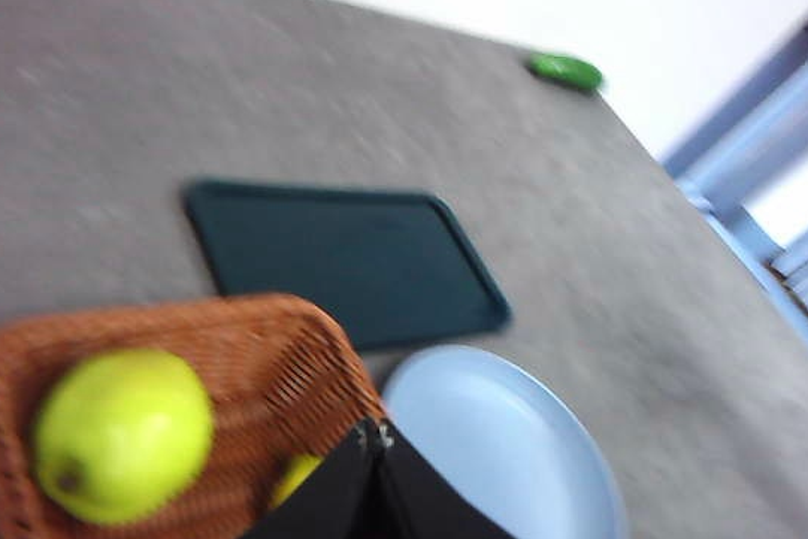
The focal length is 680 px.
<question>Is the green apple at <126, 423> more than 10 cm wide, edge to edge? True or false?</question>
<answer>false</answer>
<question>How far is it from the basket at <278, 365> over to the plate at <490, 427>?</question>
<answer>18.8 cm</answer>
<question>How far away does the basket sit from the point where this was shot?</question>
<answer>41.3 cm</answer>
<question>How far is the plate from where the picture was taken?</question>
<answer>51.6 cm</answer>
